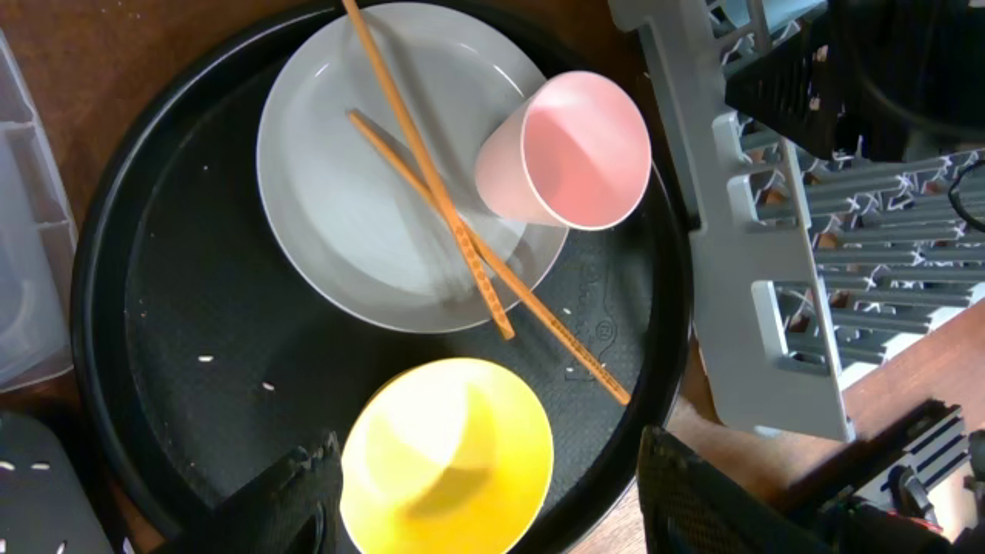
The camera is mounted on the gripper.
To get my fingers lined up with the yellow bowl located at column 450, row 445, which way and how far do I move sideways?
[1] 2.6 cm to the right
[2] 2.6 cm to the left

2

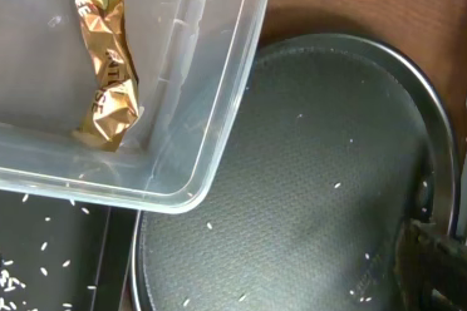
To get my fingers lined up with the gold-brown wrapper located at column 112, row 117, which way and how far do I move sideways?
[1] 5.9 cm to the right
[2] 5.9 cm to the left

2

